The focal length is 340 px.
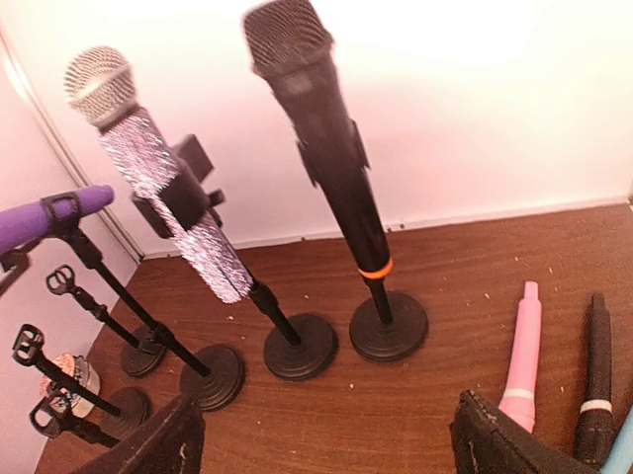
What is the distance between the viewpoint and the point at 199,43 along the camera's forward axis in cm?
44.7

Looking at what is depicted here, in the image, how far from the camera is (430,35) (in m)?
0.392

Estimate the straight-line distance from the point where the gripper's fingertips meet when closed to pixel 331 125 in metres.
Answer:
0.156

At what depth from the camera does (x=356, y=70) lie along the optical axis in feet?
1.469

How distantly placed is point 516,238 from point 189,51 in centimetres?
61.2

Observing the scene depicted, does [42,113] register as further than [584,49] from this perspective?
Yes

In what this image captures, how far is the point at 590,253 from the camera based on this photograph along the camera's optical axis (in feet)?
1.347

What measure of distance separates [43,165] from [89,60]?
65.1 cm

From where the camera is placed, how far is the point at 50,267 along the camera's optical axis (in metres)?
0.577

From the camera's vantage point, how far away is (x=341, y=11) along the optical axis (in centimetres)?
39.1

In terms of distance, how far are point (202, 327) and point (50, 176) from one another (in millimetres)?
518

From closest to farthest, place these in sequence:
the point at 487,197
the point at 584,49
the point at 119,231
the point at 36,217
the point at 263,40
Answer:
the point at 263,40
the point at 36,217
the point at 584,49
the point at 487,197
the point at 119,231

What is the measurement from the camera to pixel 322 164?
212 millimetres

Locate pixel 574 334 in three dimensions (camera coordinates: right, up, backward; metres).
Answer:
(0.328, -0.130, -0.337)

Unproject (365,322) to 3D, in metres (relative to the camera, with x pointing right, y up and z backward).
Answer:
(0.061, -0.120, -0.448)

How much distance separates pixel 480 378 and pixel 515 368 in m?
0.051

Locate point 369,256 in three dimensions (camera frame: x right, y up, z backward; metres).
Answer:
(0.041, -0.018, -0.284)

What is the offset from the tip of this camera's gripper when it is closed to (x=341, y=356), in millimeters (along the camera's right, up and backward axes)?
(26, -113, -345)

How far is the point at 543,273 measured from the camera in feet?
1.387

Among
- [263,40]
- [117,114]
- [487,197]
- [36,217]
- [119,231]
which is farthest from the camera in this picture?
[119,231]

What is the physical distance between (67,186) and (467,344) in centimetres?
87.9

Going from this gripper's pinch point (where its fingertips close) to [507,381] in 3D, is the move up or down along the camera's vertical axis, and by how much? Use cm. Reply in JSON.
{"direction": "down", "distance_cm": 11.0}

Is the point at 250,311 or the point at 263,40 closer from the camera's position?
the point at 263,40

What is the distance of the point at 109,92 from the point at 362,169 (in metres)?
0.177

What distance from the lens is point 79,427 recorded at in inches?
10.48

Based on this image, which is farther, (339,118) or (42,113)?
(42,113)

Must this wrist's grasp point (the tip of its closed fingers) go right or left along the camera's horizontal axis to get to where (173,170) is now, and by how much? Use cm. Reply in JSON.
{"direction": "left", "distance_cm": 10.7}
